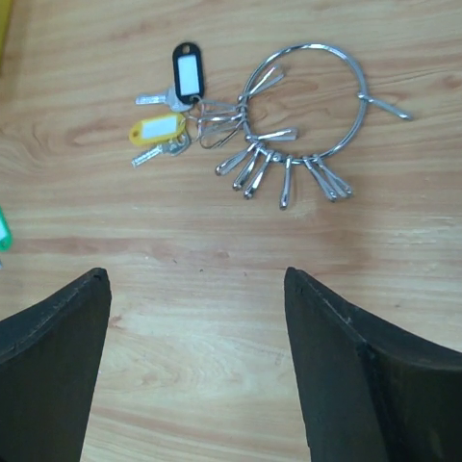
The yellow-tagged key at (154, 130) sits 7.8 in from the gripper's fingertips.
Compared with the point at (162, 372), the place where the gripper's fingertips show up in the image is higher.
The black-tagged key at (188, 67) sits 8.4 in from the gripper's fingertips.
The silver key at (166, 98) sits 8.2 in from the gripper's fingertips.
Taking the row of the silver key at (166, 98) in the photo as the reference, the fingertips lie below it.
